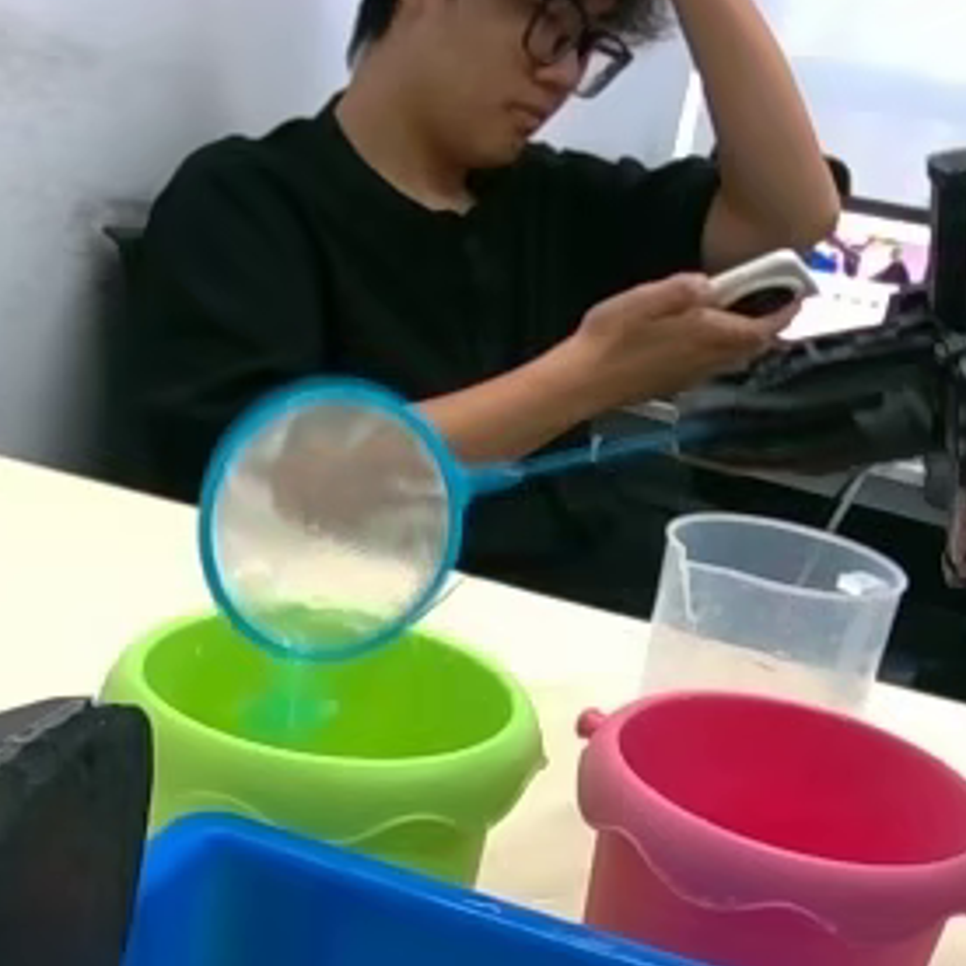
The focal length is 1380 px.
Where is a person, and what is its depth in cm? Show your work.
Pixel: (460, 222)
Opposite edges: (172, 176), (802, 104)
Apparent size = √((802 − 172)² + (176 − 104)²) = 634 px
Actual size ≈ 42.9 cm
Distance = focal length × actual size / apparent size = 1380 × 42.9 / 634 = 93.4 cm
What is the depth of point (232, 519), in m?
0.343
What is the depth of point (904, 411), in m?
0.345
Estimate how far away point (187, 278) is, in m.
0.901
